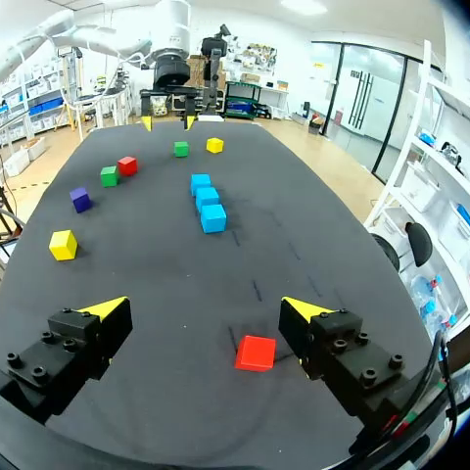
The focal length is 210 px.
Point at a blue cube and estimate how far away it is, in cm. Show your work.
Position in the image: (213, 214)
Edge pixels: (213, 205), (213, 232)
Span in pixels = 232 - 205 = 27 px
True span: about 4.0 cm
Distance from the camera = focal length * true span / span in pixels = 210 * 4.0 / 27 = 31.1 cm
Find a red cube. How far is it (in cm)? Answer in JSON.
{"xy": [256, 352], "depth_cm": 15.9}
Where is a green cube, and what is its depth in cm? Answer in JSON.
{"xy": [110, 175], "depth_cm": 35.8}
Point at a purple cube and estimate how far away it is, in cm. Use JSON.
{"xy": [81, 200], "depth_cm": 30.1}
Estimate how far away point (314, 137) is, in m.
3.43
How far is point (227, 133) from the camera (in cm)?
64.8
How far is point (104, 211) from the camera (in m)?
0.32
